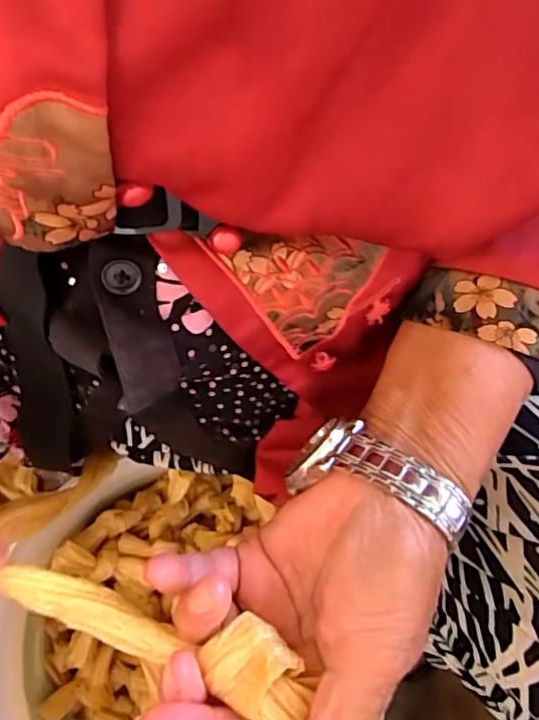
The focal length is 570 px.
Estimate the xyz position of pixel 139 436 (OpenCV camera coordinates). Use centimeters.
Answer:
(-7.8, 4.5, 34.5)

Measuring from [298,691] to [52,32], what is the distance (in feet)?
0.707

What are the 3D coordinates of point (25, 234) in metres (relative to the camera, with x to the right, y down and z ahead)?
(-0.078, -0.040, 0.179)

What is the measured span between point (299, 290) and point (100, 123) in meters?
0.114

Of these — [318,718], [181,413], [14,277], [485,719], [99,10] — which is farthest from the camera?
[485,719]

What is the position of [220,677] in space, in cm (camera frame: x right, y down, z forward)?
(-1.7, 11.1, 20.9)

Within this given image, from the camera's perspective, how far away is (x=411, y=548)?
209 mm

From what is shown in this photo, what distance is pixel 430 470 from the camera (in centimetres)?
22.2

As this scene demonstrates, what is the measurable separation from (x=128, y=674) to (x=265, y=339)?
0.355m

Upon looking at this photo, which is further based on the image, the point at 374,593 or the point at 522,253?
the point at 522,253

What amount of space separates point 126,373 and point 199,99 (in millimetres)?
118

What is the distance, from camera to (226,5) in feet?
0.373

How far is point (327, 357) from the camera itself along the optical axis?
27.0 centimetres

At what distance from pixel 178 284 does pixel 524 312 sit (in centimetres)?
14.1

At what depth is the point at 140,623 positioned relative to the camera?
228 millimetres

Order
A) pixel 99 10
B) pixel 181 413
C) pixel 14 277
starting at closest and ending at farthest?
pixel 99 10, pixel 14 277, pixel 181 413

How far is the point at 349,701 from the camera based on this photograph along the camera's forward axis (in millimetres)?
191

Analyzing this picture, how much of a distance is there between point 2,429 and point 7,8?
11.05 inches

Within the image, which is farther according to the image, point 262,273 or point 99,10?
point 262,273

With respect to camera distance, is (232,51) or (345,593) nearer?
(232,51)

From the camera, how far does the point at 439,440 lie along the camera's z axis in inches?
8.97

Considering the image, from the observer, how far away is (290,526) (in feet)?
0.789

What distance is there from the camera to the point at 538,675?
250 millimetres
